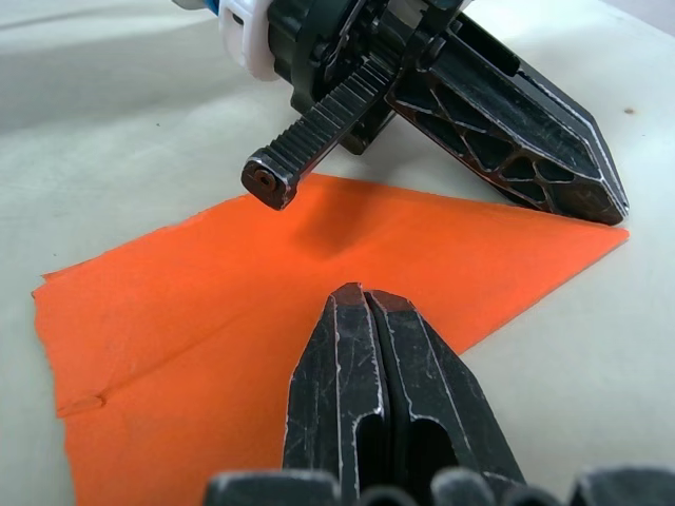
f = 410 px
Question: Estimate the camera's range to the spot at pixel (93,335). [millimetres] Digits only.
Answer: 97

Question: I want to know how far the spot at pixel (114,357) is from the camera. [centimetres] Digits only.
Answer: 9.4

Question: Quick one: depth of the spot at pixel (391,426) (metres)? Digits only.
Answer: 0.061

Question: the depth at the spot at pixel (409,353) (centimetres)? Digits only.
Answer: 6.8

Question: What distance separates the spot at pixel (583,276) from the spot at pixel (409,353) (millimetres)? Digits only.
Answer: 71

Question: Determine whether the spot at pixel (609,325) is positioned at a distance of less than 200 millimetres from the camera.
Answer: Yes

